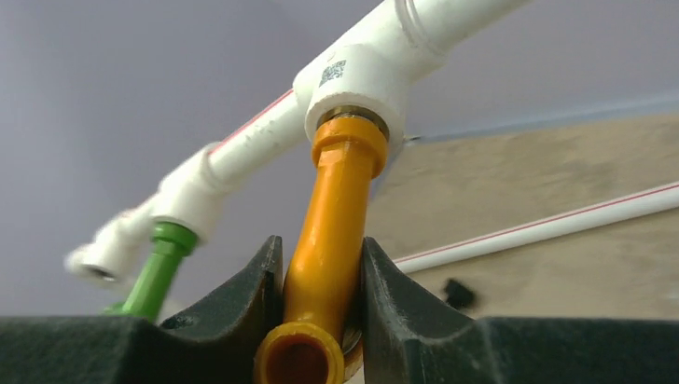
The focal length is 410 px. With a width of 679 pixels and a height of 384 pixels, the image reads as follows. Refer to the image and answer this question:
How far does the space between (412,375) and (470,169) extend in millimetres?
681

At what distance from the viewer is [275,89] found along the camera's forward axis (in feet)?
2.487

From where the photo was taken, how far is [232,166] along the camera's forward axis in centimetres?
23.3

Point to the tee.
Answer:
(363, 72)

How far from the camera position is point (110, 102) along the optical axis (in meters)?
0.606

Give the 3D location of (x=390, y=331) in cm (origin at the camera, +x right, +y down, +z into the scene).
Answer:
(0.8, 2.3, 6.7)

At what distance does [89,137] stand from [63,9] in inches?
7.30

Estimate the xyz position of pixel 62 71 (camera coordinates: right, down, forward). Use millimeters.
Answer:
(-401, -174, 573)

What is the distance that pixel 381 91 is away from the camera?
0.140 m

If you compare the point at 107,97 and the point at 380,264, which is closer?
the point at 380,264

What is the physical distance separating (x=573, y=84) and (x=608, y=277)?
0.953 ft

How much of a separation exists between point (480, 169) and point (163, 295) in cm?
56.9

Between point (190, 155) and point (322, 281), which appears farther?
point (190, 155)

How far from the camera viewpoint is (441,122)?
2.651ft

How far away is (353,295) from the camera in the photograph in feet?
0.374

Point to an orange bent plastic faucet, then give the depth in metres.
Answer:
(327, 254), 0.113 metres

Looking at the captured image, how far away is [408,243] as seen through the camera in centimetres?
69.0

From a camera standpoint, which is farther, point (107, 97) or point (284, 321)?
point (107, 97)

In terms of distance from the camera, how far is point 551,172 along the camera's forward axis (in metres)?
0.565
